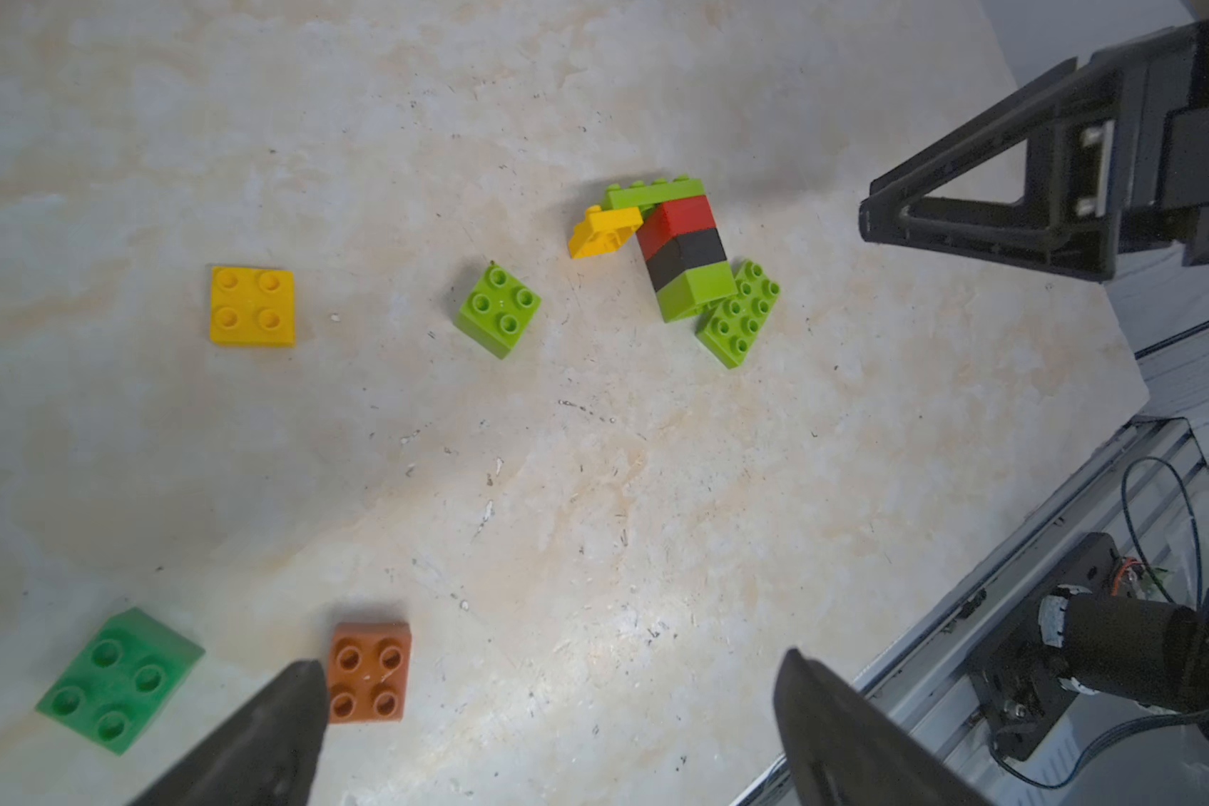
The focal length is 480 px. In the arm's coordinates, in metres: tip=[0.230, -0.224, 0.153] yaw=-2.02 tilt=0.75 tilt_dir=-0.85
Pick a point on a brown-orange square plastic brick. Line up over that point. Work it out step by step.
Brown-orange square plastic brick: at (369, 672)
Where the gripper would land: (438, 581)
Gap right in the picture ≈ -0.028 m
Gap up in the picture ≈ -0.029 m
Picture right, in the arm's axes = (cos(yaw), sin(yaw)) = (cos(-2.02), sin(-2.02)) = (-0.434, -0.901)
Picture up, in the arm's axes = (-sin(yaw), cos(yaw)) = (0.901, -0.434)
Move = gap right × picture right + gap up × picture up = -0.028 × (-0.434, -0.901) + (-0.029) × (0.901, -0.434) = (-0.014, 0.038) m
Goal = tip + move = (0.230, -0.224) + (-0.014, 0.038) = (0.216, -0.186) m
Length of the move = √((-0.014)² + 0.038²) = 0.040 m
Lined up to begin with (within 0.02 m)? 0.040 ≥ 0.02, so no
